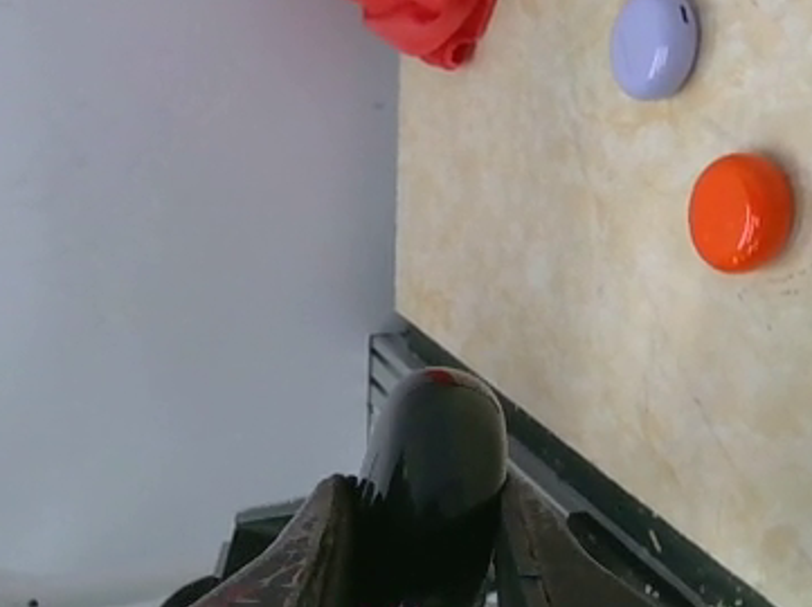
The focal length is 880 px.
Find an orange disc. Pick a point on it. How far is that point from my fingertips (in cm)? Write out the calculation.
Where the fingertips would meet: pixel (438, 495), depth ≈ 14.9 cm
Orange disc: pixel (743, 210), depth ≈ 34.9 cm
Ahead = object depth - fingertip depth = 34.9 - 14.9 = 20.0 cm
Right of the fingertips ≈ 11.6 cm
Down from the fingertips ≈ -8.6 cm
Distance = sqrt(ahead^2 + right^2 + down^2) = sqrt(20.0^2 + 11.6^2 + (-8.6)^2) = 24.7 cm
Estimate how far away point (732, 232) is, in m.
0.355
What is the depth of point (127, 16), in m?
0.659
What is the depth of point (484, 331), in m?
0.622
